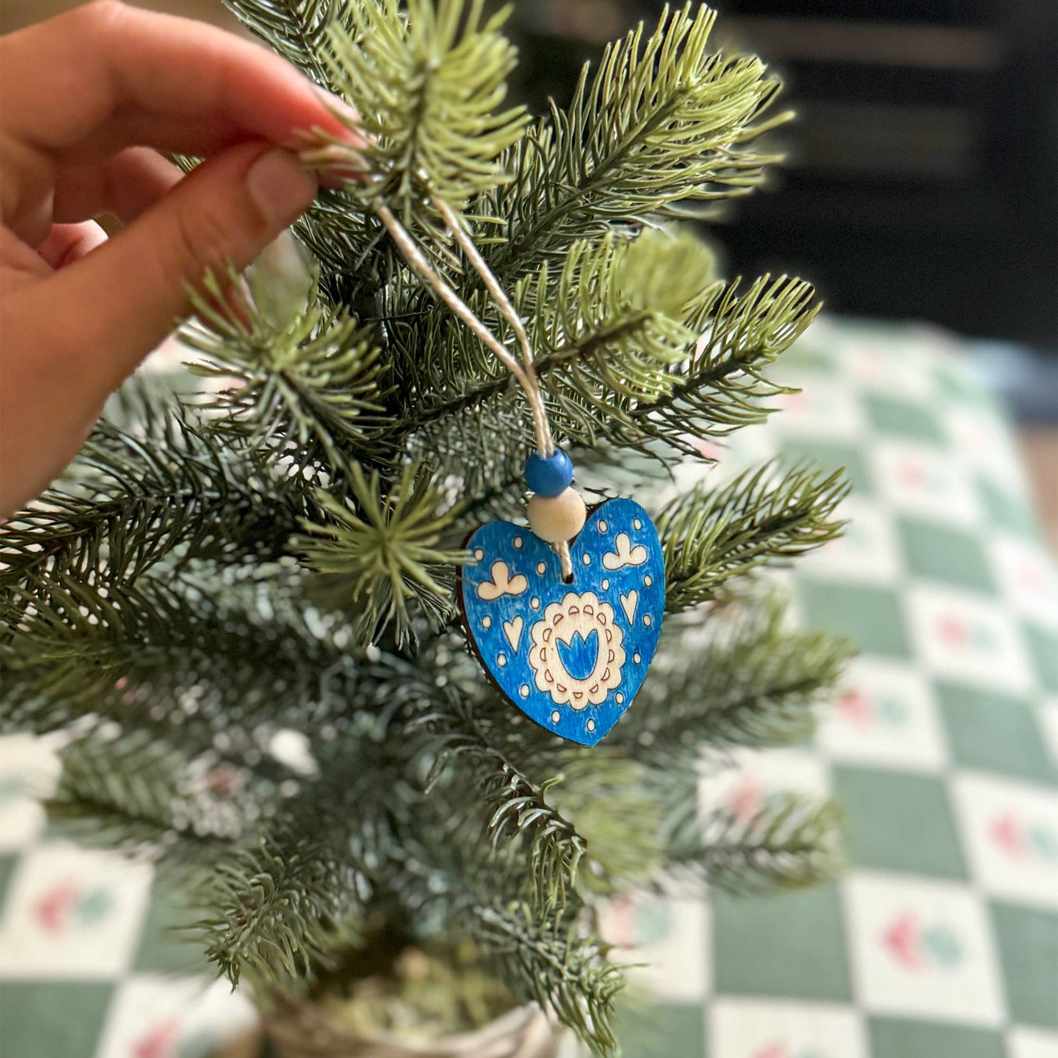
<question>Say the depth of the string hanger located at column 547, row 461.</question>
<answer>33.6 centimetres</answer>
<question>how far behind pixel column 444, row 117, depth-wise, is pixel column 58, row 434?</question>
<answer>4.3 centimetres</answer>
<question>So how far is the blue wooden heart ornament located at column 564, row 620 from the string hanger located at column 547, row 461?</question>
<answer>3.7 centimetres</answer>
<question>What's the as-the-crow-flies distance from pixel column 444, row 117 to pixel column 309, row 386?</question>
<answer>5.6 centimetres</answer>
<question>does pixel column 779, row 518 sit closer to the lens than pixel column 309, row 386 does</question>
<answer>no</answer>
<question>From this vantage point, how far off is the blue wooden heart ornament located at column 564, row 620?</question>
<answer>35.0 centimetres</answer>
